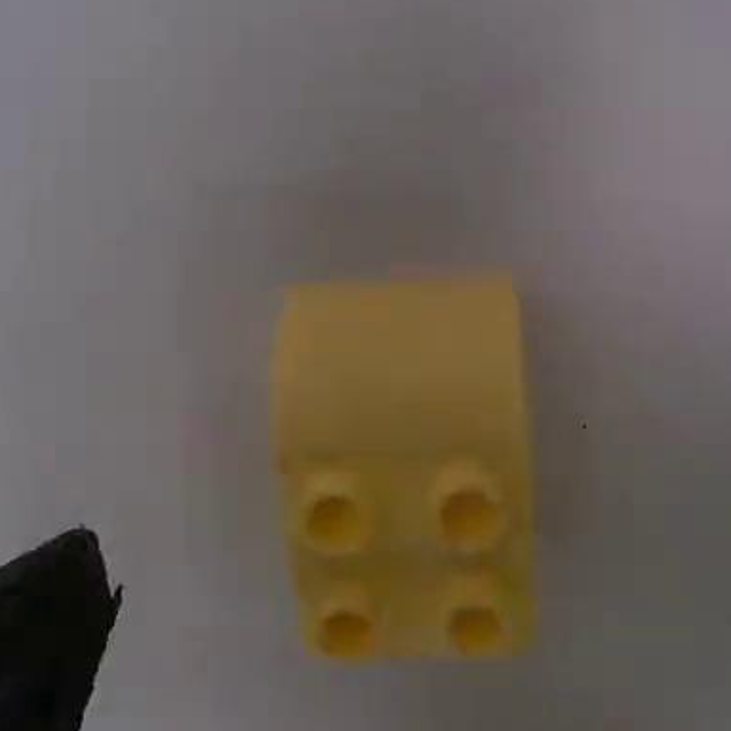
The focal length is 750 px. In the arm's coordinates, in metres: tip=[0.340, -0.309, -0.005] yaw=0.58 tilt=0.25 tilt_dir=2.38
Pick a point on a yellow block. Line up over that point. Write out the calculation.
Yellow block: pixel (410, 474)
Spot straight below the gripper: (471, 568)
Error right in the picture ≈ -0.007 m
Error up in the picture ≈ 0.014 m
Picture right, in the arm's axes = (cos(yaw), sin(yaw)) = (cos(0.58), sin(0.58)) = (0.836, 0.548)
Picture up, in the arm's axes = (-sin(yaw), cos(yaw)) = (-0.548, 0.836)
Move = error right * picture right + error up * picture up = -0.007 * (0.836, 0.548) + 0.014 * (-0.548, 0.836) = (-0.014, 0.008) m
Target = tip + move = (0.340, -0.309) + (-0.014, 0.008) = (0.326, -0.301) m
Distance to move = sqrt((-0.014)^2 + 0.008^2) = 0.016 m
Lined up before moving (within 0.02 m)? 0.016 < 0.02, so yes
